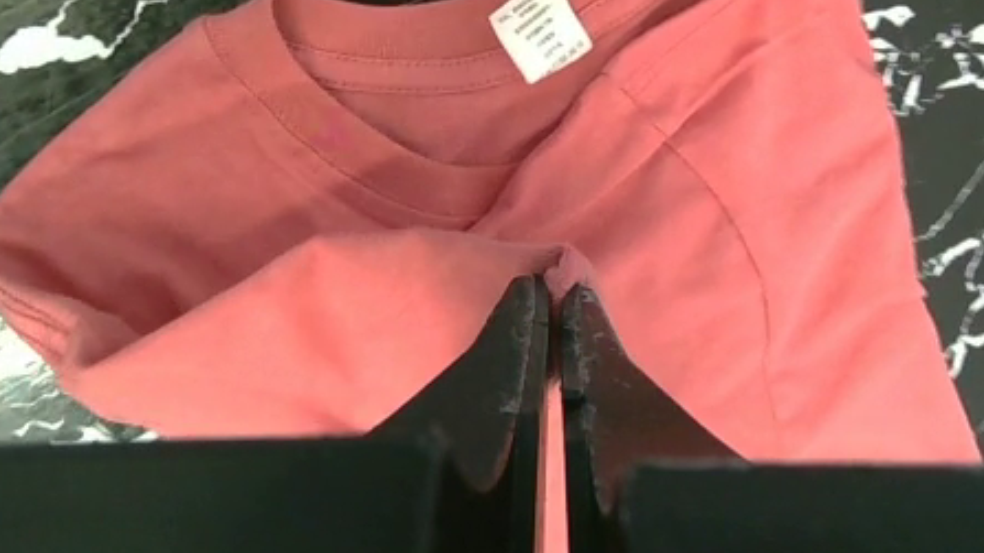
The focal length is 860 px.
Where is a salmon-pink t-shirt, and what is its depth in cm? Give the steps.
Pixel: (285, 225)
Opposite edges: (5, 317), (895, 128)
Span in the image = √((895 - 5)² + (317 - 128)²) = 910 px
Real span ≈ 29.6 cm
Distance = focal length · real span / span in the image = 860 · 29.6 / 910 = 28.0 cm
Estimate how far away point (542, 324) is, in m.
0.12
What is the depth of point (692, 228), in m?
0.30
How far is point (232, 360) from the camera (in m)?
0.21
